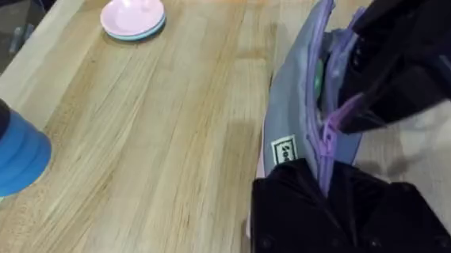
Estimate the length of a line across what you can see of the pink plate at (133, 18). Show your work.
Physical span ≈ 7.6 cm
Edge pixels: (101, 18), (162, 18)
Span in pixels = 162 − 101 = 61 px
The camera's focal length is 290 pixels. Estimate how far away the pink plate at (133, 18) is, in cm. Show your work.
Distance from the camera = focal length × physical span / span in pixels = 290 × 7.6 / 61 = 36.1 cm
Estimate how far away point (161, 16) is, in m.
0.366
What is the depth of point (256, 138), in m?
0.292
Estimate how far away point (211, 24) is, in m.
0.378
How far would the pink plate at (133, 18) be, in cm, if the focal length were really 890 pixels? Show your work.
Distance from the camera = focal length × physical span / span in pixels = 890 × 7.6 / 61 = 110.9 cm
